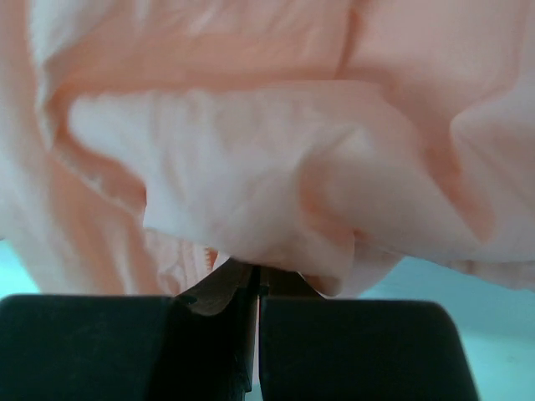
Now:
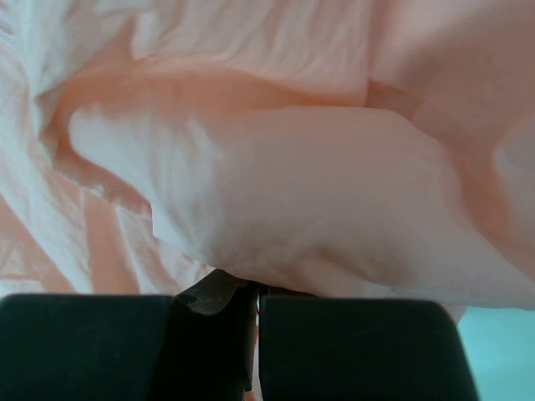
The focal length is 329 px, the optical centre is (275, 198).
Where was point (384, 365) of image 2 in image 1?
on the gripper
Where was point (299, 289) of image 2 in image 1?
on the gripper
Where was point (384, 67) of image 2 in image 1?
out of view
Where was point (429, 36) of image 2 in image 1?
out of view
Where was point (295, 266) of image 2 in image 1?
moved
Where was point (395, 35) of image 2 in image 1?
out of view
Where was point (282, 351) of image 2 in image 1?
on the gripper
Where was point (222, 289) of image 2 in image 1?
on the gripper
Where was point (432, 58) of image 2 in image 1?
out of view
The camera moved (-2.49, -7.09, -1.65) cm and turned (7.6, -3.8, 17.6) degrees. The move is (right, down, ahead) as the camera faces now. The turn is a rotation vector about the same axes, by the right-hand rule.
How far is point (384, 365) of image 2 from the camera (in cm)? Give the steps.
Same point in image 1: it moves with the camera, so can't triangulate
Depth by eye ≈ 2.9 cm
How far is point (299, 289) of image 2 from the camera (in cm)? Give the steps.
Same point in image 1: it moves with the camera, so can't triangulate
Depth by eye ≈ 8.7 cm
